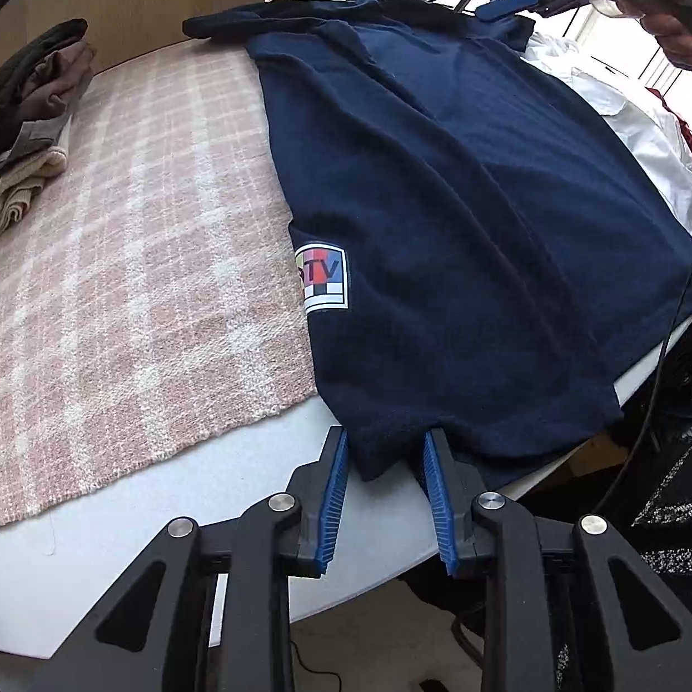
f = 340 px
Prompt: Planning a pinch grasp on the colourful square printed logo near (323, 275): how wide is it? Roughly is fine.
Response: 2 cm

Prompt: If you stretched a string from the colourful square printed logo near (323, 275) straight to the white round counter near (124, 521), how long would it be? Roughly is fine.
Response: 14 cm

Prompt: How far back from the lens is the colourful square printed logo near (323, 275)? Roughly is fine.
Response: 14 cm

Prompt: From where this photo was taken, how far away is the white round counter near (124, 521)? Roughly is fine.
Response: 9 cm

